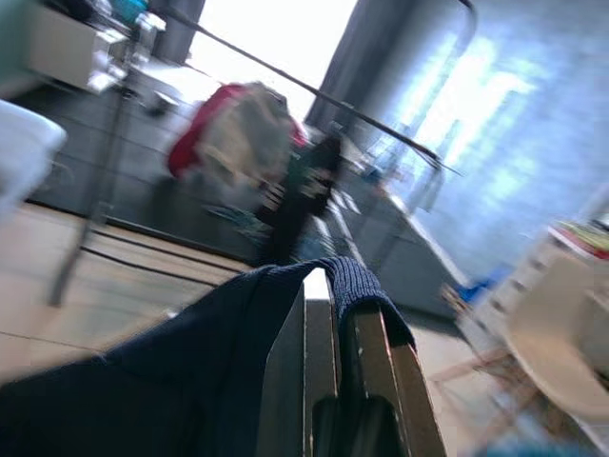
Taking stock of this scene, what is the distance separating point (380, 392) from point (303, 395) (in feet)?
0.042

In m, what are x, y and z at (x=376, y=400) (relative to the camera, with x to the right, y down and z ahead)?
(0.012, 0.029, 0.062)

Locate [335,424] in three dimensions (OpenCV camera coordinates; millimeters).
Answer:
(5, 33, 62)

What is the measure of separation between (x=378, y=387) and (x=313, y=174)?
40.53 inches

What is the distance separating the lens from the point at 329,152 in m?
1.068

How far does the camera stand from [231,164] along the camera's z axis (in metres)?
1.082

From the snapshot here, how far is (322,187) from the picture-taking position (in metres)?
1.086

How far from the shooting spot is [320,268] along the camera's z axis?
0.292 feet

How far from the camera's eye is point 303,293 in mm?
80

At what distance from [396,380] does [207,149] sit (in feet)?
3.144

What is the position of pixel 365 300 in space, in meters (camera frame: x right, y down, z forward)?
(0.012, 0.015, 0.076)

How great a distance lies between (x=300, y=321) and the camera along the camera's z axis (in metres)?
0.075

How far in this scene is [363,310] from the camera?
0.074m

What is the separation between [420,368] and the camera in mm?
68

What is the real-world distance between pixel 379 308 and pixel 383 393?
0.66 inches

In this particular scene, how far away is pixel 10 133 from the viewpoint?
41.47 inches
